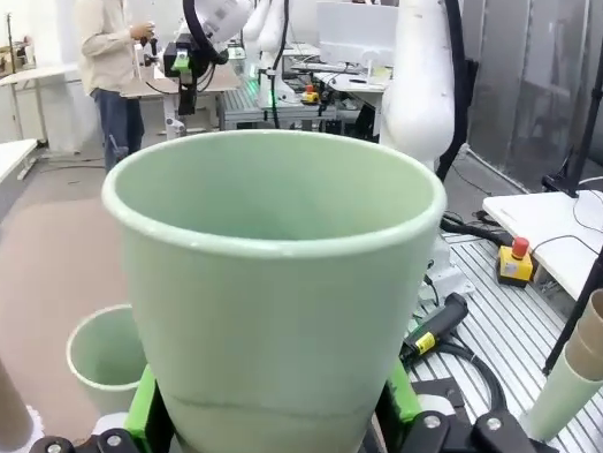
point x=602, y=395 depth beyond the lifted mint cup at pixel x=274, y=295 ... 0.5 m.
point x=471, y=14 observed depth ... 3.4 m.
range to point x=493, y=8 ... 3.1 m.
proximity winner point x=183, y=264 vs point x=500, y=47 ... Point x=183, y=264.
measured depth of point x=574, y=69 ... 2.4 m.
estimated 3D distance, the lifted mint cup at pixel x=274, y=295 to point x=602, y=395 ... 0.8 m.
measured depth of point x=458, y=108 ... 0.7 m.
